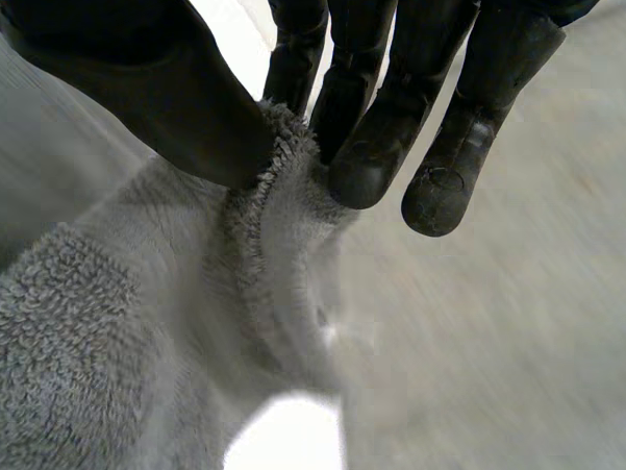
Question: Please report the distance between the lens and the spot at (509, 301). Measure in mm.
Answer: 566 millimeters

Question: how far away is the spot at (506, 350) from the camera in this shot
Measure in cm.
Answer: 54 centimeters

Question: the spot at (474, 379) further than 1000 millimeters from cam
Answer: no

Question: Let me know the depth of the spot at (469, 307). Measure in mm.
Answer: 584 millimeters

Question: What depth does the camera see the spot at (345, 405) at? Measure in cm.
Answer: 60 centimeters

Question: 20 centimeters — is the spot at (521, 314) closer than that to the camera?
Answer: no

